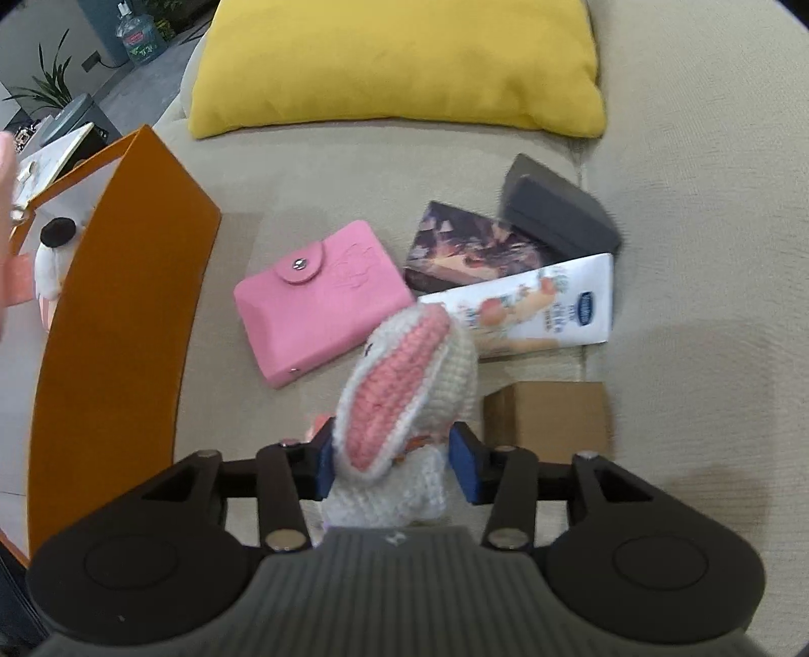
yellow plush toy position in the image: yellow plush toy not found
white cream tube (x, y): column 546, row 302
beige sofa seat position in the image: column 304, row 168
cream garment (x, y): can't see any cream garment
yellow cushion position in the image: column 394, row 59
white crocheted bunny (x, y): column 404, row 384
